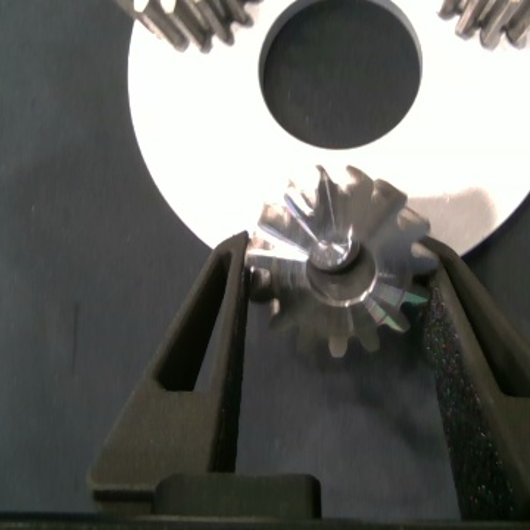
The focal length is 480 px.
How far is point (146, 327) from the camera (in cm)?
16.8
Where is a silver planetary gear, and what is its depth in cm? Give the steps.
Pixel: (339, 255)
Edges: (258, 229), (427, 295)
Size in pixels = sqrt((427 - 258)^2 + (295 - 229)^2) = 181 px
Real size: about 4.1 cm
Distance = focal length * real size / size in pixels = 480 * 4.1 / 181 = 10.9 cm
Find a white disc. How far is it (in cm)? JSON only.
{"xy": [463, 155], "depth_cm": 15.3}
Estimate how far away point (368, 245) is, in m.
0.104
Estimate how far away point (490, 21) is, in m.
0.144
